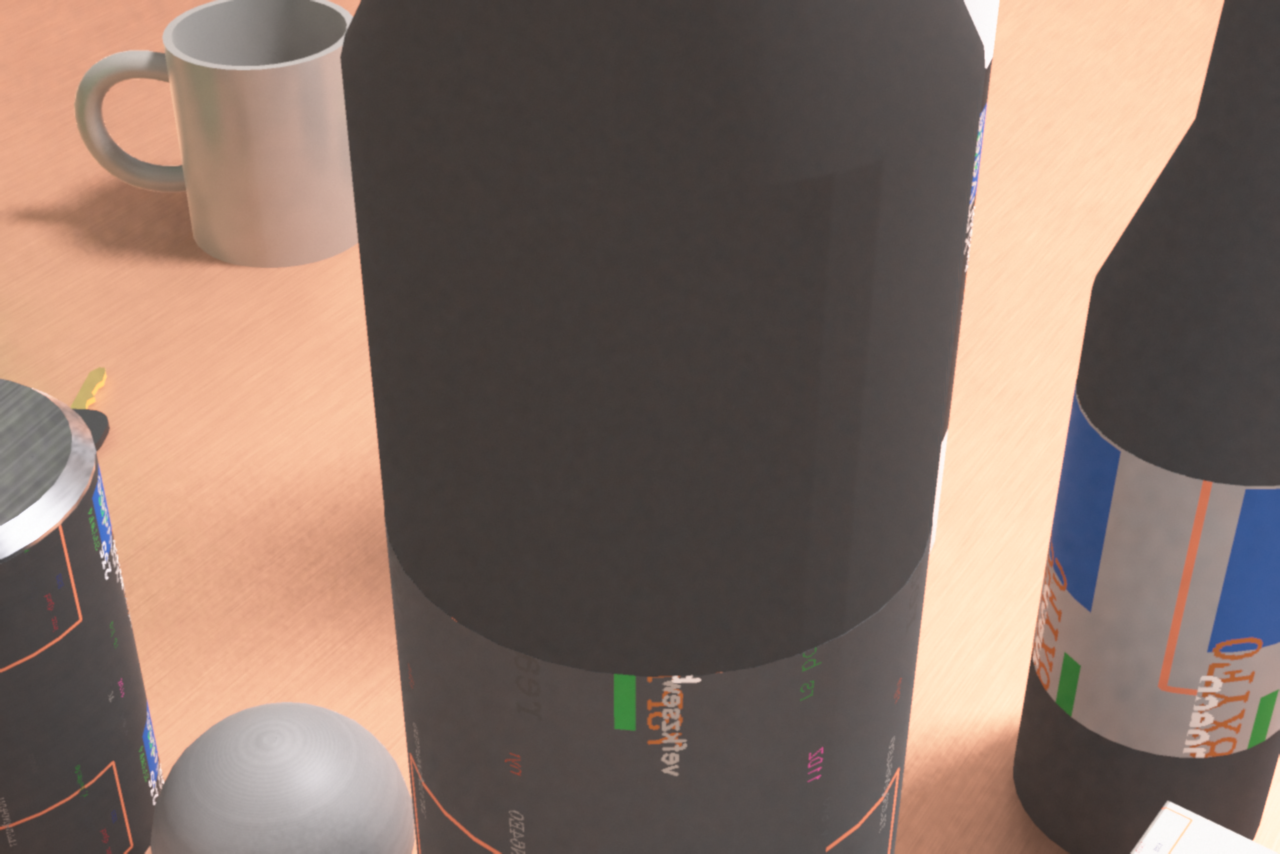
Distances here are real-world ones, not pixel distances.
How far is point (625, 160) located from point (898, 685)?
113 mm

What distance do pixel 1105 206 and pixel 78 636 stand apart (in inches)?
17.65

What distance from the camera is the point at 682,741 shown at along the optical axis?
0.272m

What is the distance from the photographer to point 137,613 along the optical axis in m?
0.511

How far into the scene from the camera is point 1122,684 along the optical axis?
40.6 centimetres

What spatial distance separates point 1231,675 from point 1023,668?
10.0 cm

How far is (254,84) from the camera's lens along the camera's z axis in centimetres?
62.4

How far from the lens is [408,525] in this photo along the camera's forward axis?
0.904 feet

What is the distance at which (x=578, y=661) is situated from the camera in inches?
10.44

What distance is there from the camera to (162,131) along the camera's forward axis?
0.753 meters

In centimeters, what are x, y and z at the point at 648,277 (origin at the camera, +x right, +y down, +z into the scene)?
(0.1, -1.8, 22.7)

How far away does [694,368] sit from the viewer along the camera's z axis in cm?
23.5

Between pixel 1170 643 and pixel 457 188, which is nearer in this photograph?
pixel 457 188

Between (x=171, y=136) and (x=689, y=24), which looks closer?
(x=689, y=24)

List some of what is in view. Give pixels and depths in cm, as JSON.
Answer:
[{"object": "mug", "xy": [245, 128], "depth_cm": 63.3}]

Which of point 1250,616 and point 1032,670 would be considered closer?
point 1250,616

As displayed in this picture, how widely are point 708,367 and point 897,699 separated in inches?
3.43

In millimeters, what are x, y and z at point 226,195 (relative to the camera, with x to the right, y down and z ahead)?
(-144, -81, 650)
